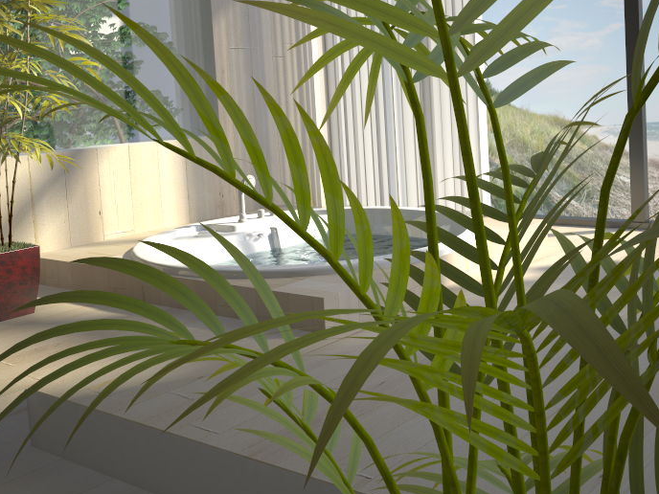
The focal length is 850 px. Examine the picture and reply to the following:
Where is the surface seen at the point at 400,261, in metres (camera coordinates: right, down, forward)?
(0.05, 0.01, 0.54)

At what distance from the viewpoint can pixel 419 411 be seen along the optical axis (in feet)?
1.84

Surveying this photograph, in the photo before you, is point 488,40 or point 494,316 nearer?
point 494,316

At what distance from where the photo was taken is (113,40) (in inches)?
171

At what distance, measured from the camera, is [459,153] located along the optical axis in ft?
15.8

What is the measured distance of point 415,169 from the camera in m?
5.10

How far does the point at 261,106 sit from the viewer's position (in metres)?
5.09

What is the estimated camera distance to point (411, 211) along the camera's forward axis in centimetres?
448

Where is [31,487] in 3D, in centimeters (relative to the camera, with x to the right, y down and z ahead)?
(-77, 62, 234)

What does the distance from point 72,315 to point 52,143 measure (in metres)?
1.11

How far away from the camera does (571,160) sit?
13959 mm

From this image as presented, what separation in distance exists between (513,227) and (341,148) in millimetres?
4762

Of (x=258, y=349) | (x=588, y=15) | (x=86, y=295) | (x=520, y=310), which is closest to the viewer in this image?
(x=520, y=310)

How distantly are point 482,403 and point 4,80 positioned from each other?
311cm

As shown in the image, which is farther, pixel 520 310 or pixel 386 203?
pixel 386 203

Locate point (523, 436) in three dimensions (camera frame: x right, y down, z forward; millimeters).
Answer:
(445, 431, 1977)

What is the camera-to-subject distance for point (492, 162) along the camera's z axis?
14.0m

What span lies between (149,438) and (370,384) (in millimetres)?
592

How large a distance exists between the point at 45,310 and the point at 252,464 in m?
1.82

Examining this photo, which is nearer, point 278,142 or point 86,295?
point 86,295

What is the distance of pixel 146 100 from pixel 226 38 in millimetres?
4459

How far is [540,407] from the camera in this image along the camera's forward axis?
19.3 inches

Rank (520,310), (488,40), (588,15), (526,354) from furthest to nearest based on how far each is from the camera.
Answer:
(588,15) > (488,40) > (526,354) > (520,310)
